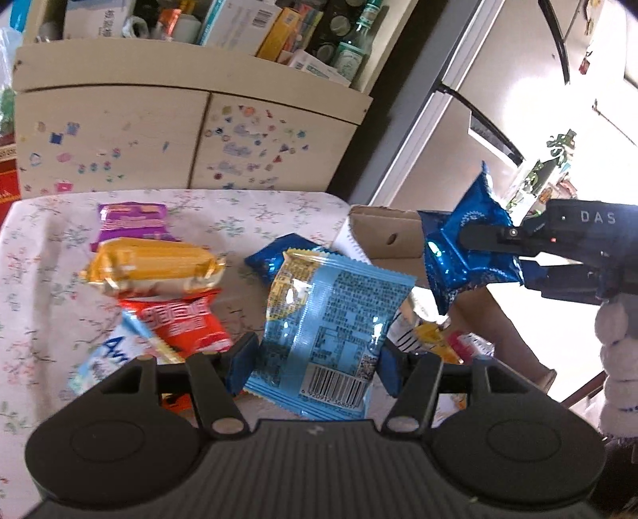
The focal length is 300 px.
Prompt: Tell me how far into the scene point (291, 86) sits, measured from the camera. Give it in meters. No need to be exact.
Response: I'd estimate 0.36 m.

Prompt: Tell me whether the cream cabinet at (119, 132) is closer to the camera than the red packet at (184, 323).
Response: no

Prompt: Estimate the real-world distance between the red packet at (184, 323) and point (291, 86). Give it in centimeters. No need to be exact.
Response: About 34 cm.

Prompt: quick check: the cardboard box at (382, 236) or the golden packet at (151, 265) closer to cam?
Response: Looks like the golden packet.

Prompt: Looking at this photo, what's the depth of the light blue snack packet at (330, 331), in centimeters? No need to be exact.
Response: 12 cm.

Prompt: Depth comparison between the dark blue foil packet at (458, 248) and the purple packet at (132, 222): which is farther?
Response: That's the purple packet.

